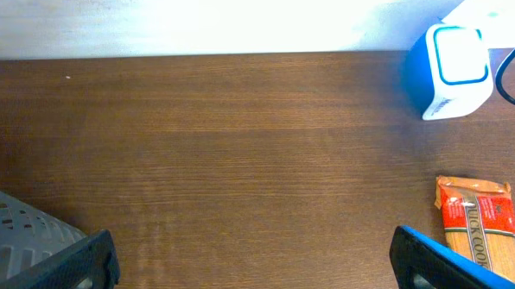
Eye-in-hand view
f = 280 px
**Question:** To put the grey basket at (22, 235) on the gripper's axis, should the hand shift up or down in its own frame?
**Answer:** down

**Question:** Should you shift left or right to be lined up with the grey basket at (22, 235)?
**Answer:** left

